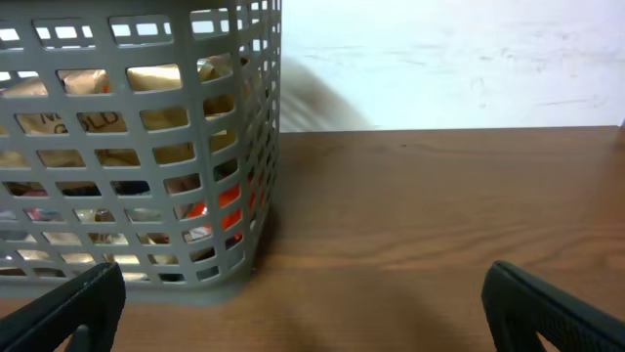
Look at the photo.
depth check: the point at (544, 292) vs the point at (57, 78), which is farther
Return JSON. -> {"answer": "point at (57, 78)"}
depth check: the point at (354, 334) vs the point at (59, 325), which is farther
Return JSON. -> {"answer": "point at (354, 334)"}
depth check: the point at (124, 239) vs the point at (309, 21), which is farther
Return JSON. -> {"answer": "point at (309, 21)"}
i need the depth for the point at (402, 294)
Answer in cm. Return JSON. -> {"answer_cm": 29.3}
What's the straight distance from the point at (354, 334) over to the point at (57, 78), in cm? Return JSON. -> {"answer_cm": 26.6}
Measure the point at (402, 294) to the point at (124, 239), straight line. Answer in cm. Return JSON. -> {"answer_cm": 24.2}
